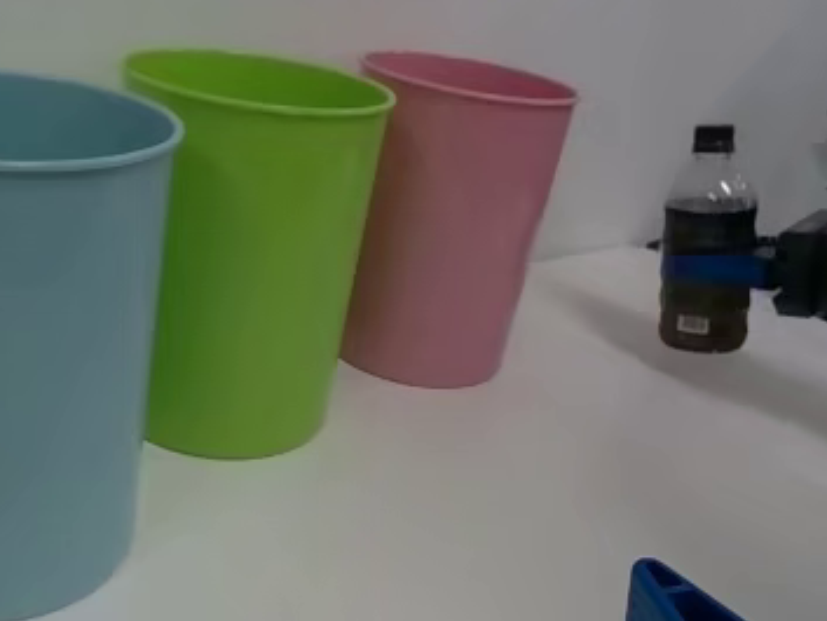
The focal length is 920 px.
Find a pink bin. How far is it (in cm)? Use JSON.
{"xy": [465, 176], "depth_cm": 58.1}
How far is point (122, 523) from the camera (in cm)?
43.1
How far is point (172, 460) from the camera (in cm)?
52.9
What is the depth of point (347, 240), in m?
0.520
